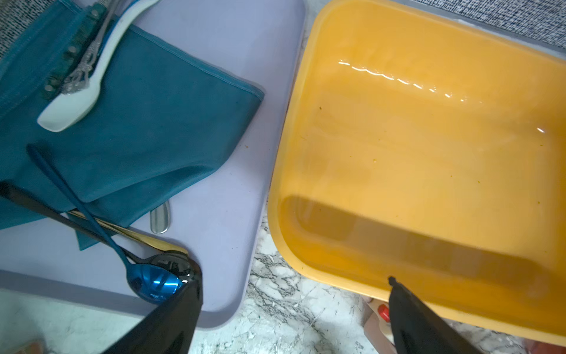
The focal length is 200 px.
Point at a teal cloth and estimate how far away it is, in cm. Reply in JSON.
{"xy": [160, 132], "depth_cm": 21.3}
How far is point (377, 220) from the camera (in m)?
0.232
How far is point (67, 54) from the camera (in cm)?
20.8
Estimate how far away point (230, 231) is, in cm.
21.4
